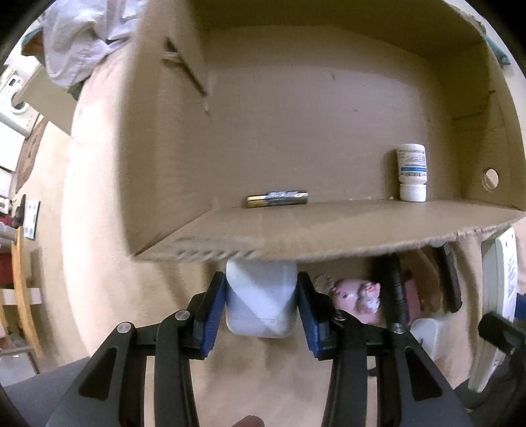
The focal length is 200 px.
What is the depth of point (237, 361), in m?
0.121
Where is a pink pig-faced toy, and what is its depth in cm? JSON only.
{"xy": [356, 301], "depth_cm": 12.0}
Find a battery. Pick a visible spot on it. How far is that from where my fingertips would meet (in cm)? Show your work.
Where the fingertips would meet: at (260, 276), depth ~ 13.1 cm
Battery: at (278, 199), depth ~ 14.1 cm
Forward = object depth - fingertip depth = 14.1 - 13.1 = 1.0 cm
Right of the fingertips ~ 1.2 cm
Down from the fingertips ~ -5.2 cm
Total distance = sqrt(forward**2 + right**2 + down**2) = sqrt(1.0**2 + 1.2**2 + (-5.2)**2) = 5.4 cm
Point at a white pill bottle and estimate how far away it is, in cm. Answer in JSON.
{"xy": [411, 172], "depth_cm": 12.2}
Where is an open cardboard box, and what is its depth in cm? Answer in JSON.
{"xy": [328, 226], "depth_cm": 7.7}
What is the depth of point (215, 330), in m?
0.085
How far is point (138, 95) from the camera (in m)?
0.050
